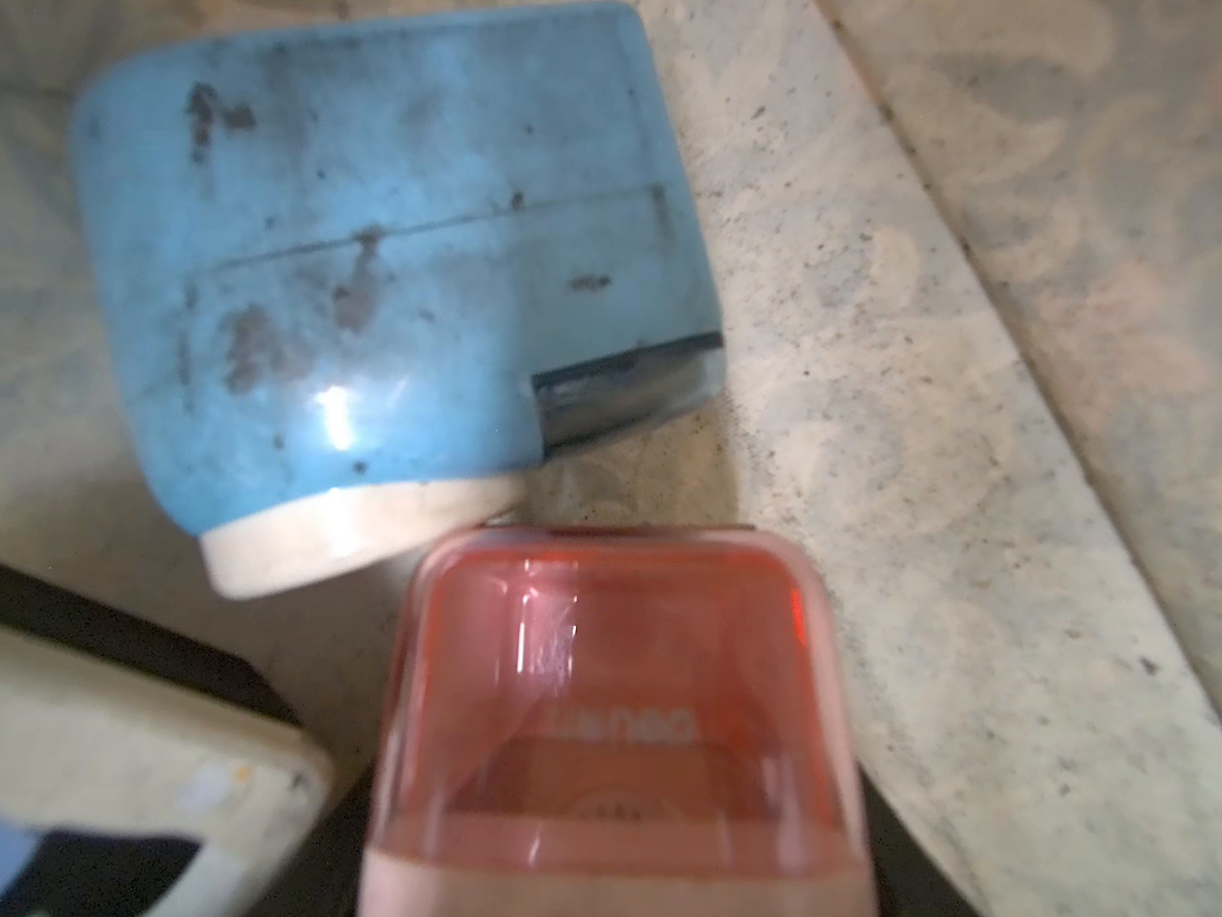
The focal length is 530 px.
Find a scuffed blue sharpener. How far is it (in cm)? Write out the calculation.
Location: (389, 248)
Edge pixels: (109, 347), (694, 201)
Apparent span = sqrt((694 - 109)**2 + (347 - 201)**2) = 603 px
Real span ~ 8.1 cm
Depth = focal length * real span / apparent span = 530 * 8.1 / 603 = 7.1 cm
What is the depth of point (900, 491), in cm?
10.7
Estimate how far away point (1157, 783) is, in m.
0.11
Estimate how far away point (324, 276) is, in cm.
6.5
